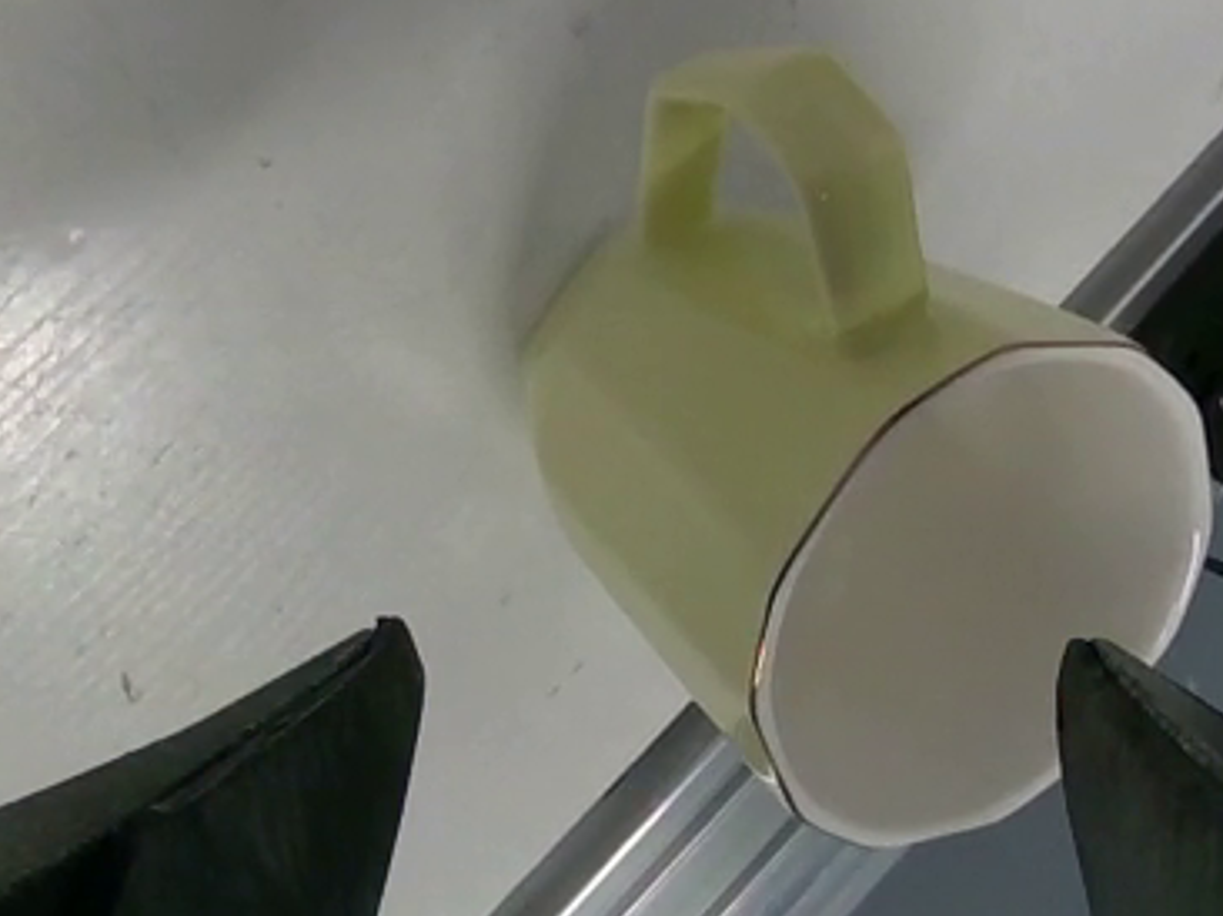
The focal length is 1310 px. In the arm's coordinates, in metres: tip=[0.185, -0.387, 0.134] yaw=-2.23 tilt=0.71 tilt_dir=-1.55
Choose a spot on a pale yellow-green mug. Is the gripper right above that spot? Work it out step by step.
Pale yellow-green mug: pixel (863, 476)
Going straight down, the gripper lands at: (390, 349)
Error right in the picture ≈ 0.026 m
Error up in the picture ≈ 0.011 m (measured in the arm's xy plane; from this camera angle, the point appears below the landing spot)
Picture right, in the arm's axes = (cos(yaw), sin(yaw)) = (cos(-2.23), sin(-2.23)) = (-0.612, -0.790)
Picture up, in the arm's axes = (-sin(yaw), cos(yaw)) = (0.790, -0.612)
Move = error right × picture right + error up × picture up = 0.026 × (-0.612, -0.790) + 0.011 × (0.790, -0.612) = (-0.007, -0.027) m
Goal = tip + move = (0.185, -0.387) + (-0.007, -0.027) = (0.178, -0.414) m
Length of the move = √((-0.007)² + (-0.027)²) = 0.028 m
Lined up (within 0.02 m)? 0.028 ≥ 0.02, so no
